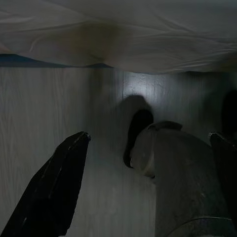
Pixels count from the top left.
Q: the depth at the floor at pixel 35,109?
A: 62.1 cm
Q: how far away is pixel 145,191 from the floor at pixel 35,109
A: 43.3 cm
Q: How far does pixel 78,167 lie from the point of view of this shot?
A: 9.2 cm
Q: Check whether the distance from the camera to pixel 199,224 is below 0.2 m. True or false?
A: true
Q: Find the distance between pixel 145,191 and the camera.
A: 65.7 cm
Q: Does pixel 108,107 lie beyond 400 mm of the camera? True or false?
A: true
